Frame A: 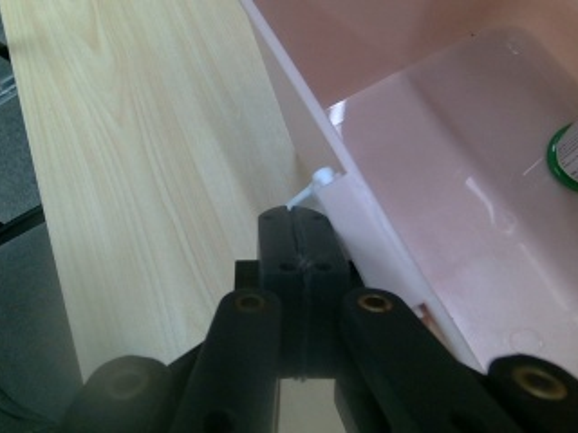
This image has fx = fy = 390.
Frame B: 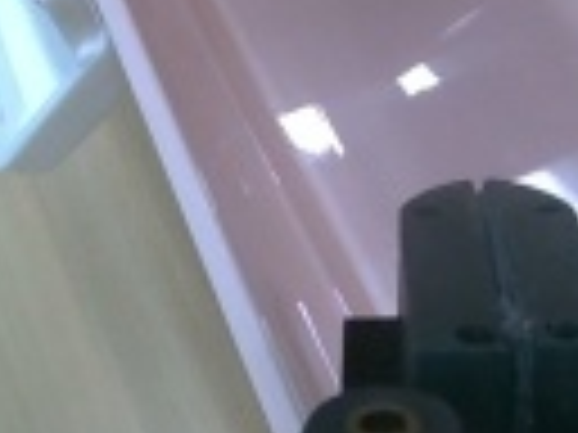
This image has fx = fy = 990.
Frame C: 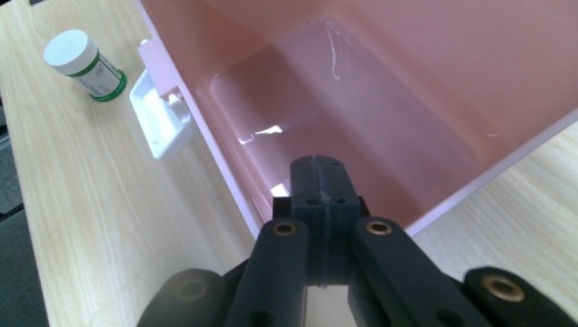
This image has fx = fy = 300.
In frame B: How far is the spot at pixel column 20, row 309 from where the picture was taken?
25.4 centimeters.

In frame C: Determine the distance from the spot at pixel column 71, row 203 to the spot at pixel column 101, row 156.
4.7 centimeters.

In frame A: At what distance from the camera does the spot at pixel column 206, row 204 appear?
23.3 centimeters.

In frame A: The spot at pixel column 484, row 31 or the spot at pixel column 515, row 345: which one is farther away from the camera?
The spot at pixel column 484, row 31.

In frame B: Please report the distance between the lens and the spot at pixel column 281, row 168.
24.2 centimeters.

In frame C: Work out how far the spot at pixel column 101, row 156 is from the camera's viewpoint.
26.7 centimeters.

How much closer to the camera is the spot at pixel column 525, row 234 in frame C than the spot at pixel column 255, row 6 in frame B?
7.5 centimeters.

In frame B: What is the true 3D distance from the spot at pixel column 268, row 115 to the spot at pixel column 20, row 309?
7.9 centimeters.

